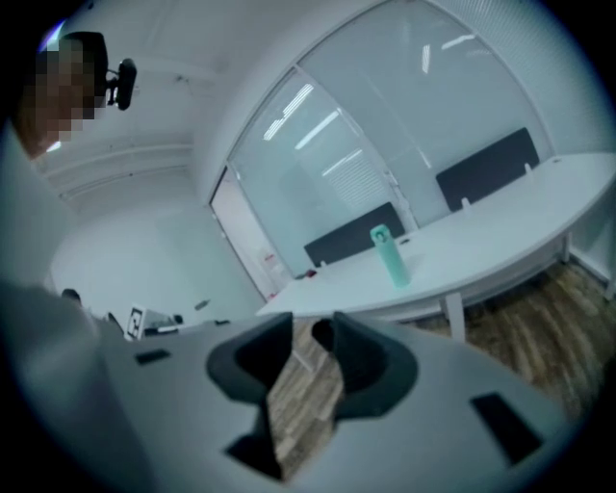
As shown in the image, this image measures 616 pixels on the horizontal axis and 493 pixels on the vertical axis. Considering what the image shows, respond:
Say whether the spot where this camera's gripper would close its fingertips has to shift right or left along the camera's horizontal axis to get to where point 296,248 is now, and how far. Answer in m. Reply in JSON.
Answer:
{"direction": "left", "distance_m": 0.131}

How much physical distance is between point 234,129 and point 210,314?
2.260 metres

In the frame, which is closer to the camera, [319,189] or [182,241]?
[319,189]

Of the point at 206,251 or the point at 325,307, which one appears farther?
the point at 206,251

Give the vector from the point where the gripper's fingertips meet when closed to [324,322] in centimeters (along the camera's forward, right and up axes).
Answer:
(120.1, 14.1, -73.1)

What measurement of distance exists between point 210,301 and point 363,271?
1938 mm

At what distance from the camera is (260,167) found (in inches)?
50.50

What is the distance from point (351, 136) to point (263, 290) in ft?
8.179

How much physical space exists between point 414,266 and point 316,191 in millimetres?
849

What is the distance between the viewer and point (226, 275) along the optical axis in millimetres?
1897

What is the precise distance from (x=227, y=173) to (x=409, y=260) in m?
2.137

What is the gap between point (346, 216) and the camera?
1036 mm

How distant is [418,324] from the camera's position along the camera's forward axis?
0.935 m

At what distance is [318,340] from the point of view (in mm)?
1190

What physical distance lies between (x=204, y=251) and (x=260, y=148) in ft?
5.199

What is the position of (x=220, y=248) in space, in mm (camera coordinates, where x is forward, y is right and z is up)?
(1980, -1367, -101)

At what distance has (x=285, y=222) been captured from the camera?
1353mm

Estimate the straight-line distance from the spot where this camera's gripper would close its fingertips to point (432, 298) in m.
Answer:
0.488

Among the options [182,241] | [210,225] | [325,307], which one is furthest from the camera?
[210,225]

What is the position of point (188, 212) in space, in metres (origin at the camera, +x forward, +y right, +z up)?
(1.805, -1.891, 0.460)

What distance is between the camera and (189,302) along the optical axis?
1.421 m

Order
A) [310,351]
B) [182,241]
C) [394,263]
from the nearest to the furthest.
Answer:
[394,263] → [310,351] → [182,241]

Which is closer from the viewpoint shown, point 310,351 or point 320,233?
point 320,233

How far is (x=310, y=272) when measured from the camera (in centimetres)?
122.5

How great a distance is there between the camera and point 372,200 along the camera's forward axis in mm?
907

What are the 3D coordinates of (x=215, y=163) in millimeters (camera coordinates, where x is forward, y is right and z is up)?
(1599, -1298, 1068)

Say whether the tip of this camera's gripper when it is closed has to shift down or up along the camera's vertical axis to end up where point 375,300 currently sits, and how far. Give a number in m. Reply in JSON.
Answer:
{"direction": "down", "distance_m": 0.159}
